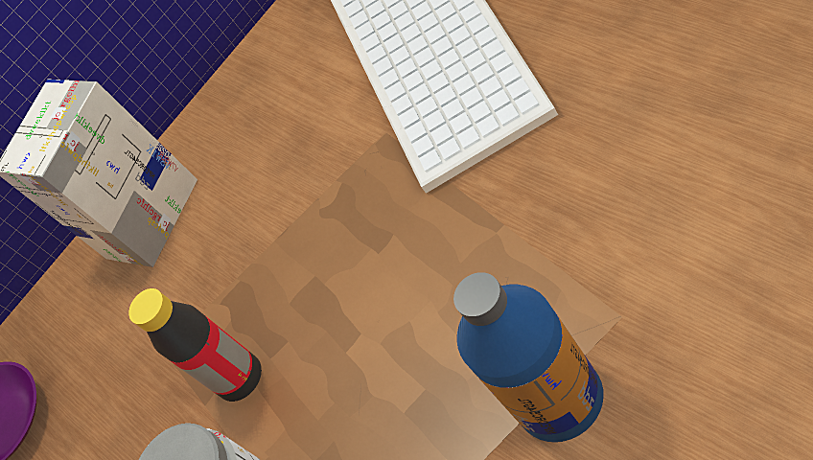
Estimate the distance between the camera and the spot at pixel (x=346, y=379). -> Depth: 86.6 cm.
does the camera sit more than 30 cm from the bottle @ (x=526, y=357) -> Yep
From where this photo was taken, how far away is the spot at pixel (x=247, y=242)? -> Estimated at 99.1 cm.
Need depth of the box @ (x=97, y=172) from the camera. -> The camera is 95.6 cm from the box @ (x=97, y=172).
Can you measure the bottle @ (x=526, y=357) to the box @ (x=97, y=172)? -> Looks like 46.7 cm.
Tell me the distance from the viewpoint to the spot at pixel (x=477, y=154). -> Close to 91.6 cm.
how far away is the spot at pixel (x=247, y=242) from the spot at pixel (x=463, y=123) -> I get 22.8 cm.
